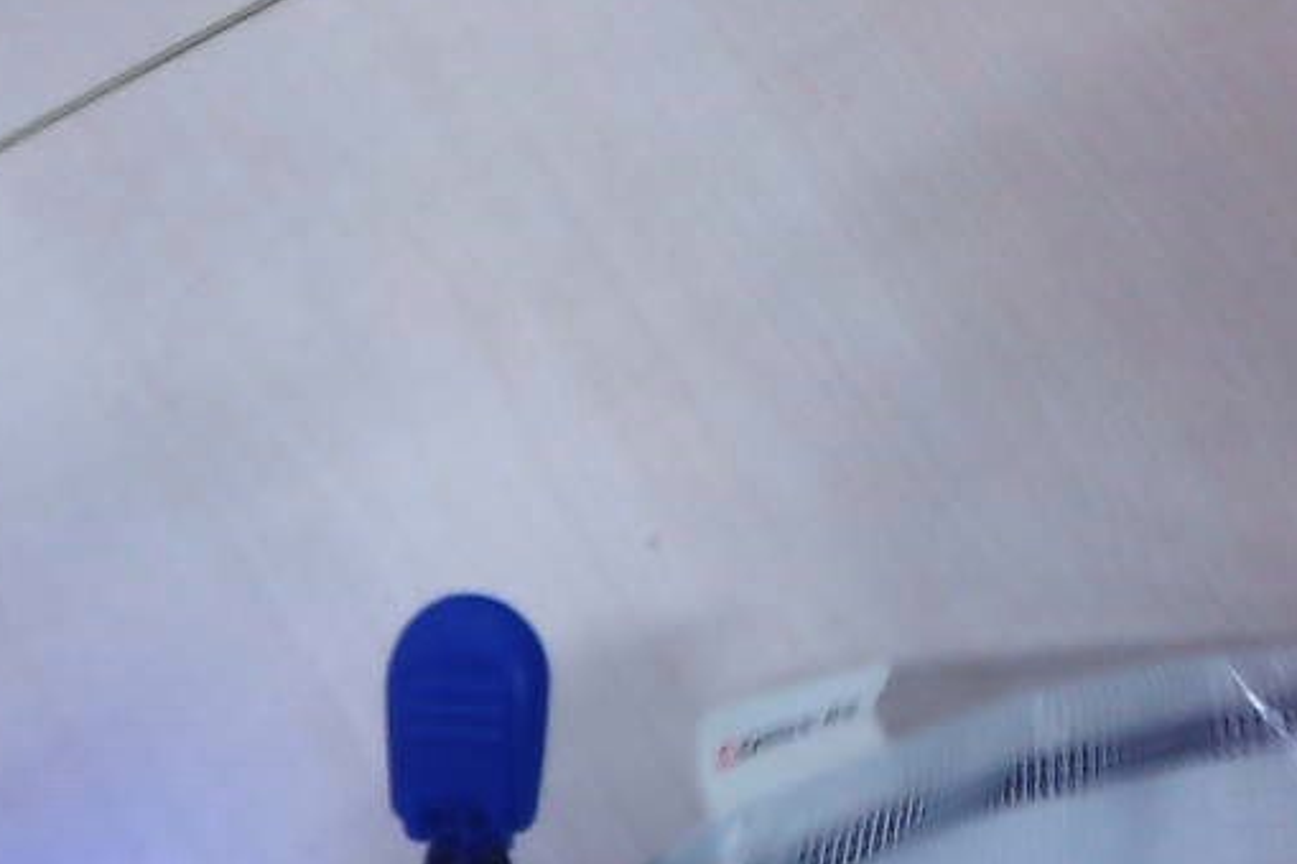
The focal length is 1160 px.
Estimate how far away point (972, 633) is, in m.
0.249
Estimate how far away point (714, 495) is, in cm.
25.5
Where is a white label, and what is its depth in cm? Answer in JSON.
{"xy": [773, 740], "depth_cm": 24.6}
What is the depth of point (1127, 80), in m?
0.267
